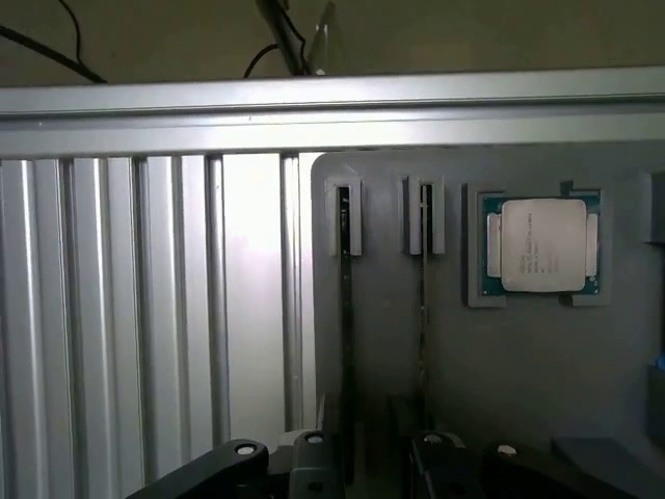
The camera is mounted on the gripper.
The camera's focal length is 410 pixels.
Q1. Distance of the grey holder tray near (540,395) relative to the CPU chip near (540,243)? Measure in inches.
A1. ~3.0 inches

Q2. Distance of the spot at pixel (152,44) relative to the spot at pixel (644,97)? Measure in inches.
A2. ~45.1 inches

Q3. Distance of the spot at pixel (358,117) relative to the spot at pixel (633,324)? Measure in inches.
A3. ~6.6 inches

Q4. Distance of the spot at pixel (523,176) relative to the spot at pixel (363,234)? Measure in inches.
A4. ~3.2 inches

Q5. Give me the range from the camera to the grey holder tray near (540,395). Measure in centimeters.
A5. ~19.9 centimeters

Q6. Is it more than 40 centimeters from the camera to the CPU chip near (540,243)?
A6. No

